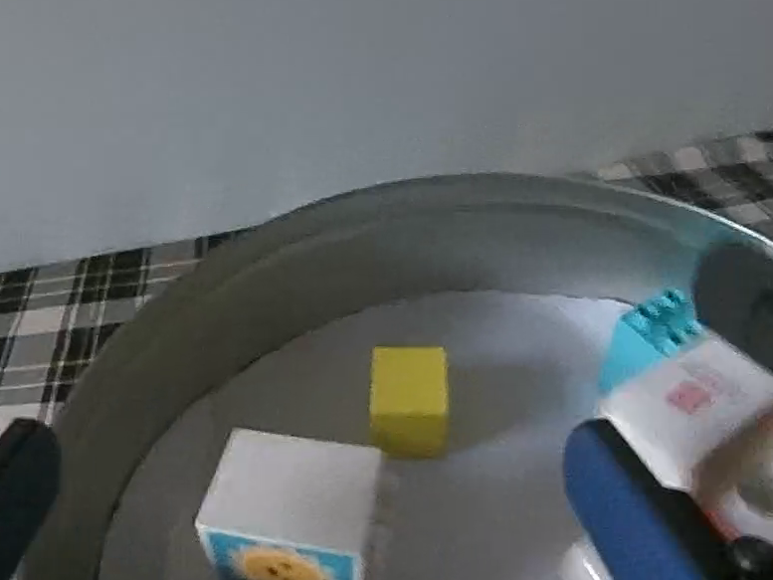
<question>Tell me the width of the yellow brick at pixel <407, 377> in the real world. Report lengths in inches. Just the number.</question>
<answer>1.0</answer>
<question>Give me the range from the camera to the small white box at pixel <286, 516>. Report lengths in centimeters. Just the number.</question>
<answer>12.6</answer>
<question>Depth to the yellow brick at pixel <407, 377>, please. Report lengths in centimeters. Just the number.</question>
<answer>19.6</answer>
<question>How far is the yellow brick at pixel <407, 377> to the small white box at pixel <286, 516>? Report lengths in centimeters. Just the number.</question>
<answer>8.1</answer>
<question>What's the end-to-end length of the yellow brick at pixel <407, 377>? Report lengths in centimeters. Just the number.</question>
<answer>3.7</answer>
